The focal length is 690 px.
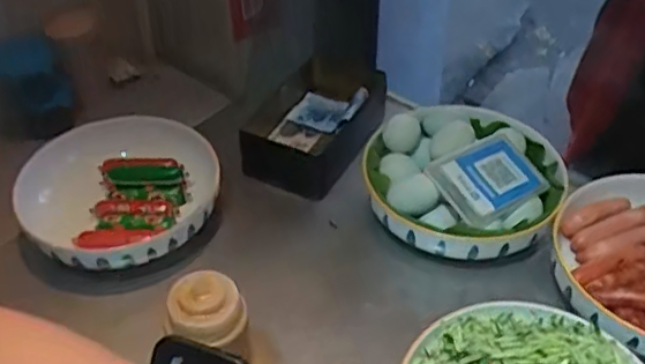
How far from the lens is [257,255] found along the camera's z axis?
76.0 centimetres

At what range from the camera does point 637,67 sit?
89.8cm

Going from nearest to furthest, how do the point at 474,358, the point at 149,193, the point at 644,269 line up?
1. the point at 474,358
2. the point at 644,269
3. the point at 149,193

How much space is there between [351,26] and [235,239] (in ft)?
1.58

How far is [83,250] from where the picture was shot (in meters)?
0.70

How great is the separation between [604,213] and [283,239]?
354 millimetres

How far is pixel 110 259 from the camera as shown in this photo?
70.7 centimetres

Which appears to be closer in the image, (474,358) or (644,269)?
(474,358)

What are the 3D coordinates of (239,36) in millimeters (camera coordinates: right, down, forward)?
(-129, -226, 1077)

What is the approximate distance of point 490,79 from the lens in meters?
2.26

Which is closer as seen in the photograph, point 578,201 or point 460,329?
point 460,329

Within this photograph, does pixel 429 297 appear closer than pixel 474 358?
No

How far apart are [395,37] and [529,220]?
63.7 cm

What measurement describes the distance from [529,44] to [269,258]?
196.6 centimetres

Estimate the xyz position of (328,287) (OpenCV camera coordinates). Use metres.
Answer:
(0.006, 0.112, 0.739)

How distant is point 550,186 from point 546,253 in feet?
0.24

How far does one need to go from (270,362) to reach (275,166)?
10.36 inches

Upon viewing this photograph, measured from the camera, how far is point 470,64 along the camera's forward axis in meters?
2.14

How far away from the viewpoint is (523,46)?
96.74 inches

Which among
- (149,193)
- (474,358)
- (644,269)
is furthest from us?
(149,193)

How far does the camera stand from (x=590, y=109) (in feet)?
3.23

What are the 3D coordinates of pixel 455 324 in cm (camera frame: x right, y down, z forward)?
(12.1, 12.9, 63.1)

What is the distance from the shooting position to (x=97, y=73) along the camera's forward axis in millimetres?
921
